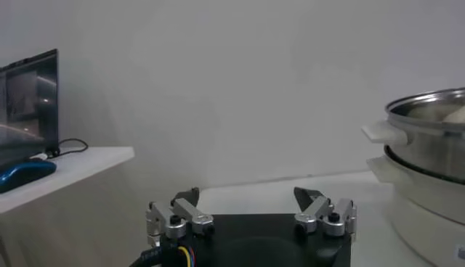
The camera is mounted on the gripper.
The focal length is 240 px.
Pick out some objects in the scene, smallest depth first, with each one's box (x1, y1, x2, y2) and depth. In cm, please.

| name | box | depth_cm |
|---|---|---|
| white electric steamer pot | [363, 89, 465, 267] | 30.3 |
| blue computer mouse | [0, 159, 57, 193] | 33.6 |
| white shelf | [0, 147, 134, 214] | 40.8 |

